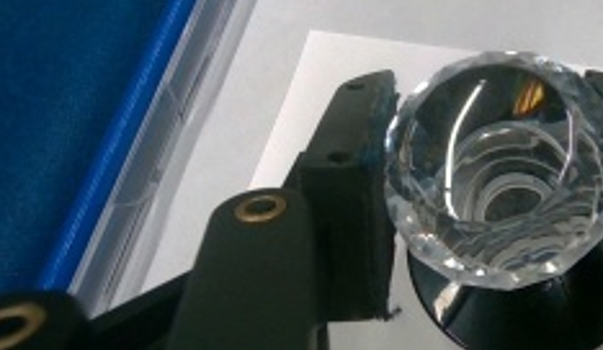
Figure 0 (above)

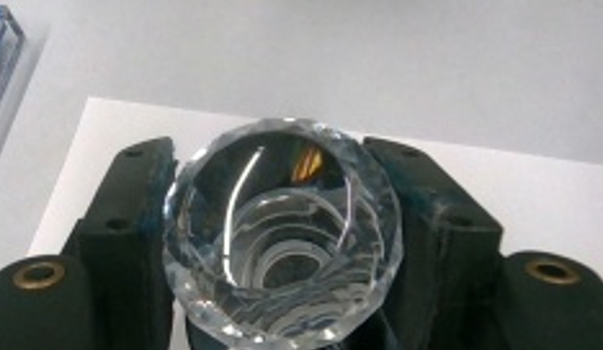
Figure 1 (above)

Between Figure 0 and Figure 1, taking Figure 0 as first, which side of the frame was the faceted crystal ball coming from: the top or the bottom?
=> the top
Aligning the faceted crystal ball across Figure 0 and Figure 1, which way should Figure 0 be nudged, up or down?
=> down
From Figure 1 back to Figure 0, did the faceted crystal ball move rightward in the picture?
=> yes
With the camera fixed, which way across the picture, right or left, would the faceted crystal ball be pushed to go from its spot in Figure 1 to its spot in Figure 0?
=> right
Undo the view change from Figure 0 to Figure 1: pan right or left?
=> left
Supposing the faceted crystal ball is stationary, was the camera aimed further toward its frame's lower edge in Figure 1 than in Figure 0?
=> no
